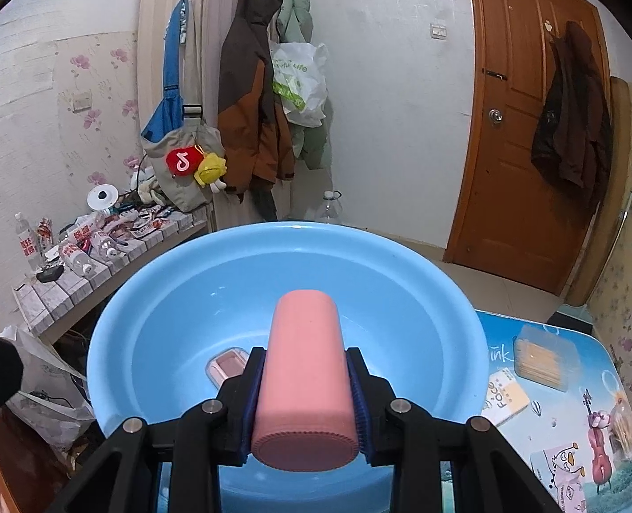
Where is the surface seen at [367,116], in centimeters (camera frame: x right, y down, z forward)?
(27.3, -74.8, 129.0)

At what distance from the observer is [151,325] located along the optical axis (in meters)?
0.179

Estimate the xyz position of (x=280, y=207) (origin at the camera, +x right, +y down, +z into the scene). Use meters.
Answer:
(-0.207, -0.285, 1.563)

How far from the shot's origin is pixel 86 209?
2.649 ft

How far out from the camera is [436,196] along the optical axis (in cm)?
136.5

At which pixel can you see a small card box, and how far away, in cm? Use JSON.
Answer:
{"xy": [503, 396], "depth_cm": 17.0}

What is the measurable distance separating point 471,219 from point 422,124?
57.3cm

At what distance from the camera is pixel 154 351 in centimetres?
17.4

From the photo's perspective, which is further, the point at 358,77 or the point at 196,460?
the point at 358,77

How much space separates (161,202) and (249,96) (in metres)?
0.517

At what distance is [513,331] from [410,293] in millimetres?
196

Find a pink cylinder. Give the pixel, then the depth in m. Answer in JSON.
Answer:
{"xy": [304, 377], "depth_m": 0.084}

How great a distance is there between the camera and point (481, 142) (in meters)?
1.116

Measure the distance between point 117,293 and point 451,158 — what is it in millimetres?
1474

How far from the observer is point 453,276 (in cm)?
137.0

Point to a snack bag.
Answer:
(624, 426)

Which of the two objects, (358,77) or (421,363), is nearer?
(421,363)

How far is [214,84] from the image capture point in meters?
0.782

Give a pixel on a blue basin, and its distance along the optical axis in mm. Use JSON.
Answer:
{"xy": [135, 298], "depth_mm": 173}

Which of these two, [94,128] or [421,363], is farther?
[94,128]

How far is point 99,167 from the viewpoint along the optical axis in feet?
2.693
